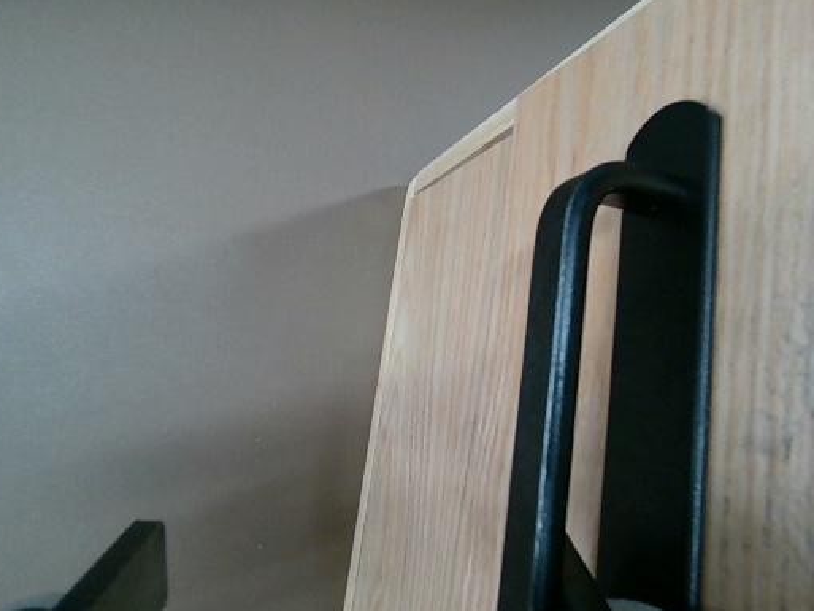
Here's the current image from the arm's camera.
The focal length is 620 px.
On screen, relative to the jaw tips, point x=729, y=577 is lower.
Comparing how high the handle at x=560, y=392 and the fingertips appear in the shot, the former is higher.
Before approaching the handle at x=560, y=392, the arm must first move 4.7 centimeters to the right and 4.1 centimeters up.
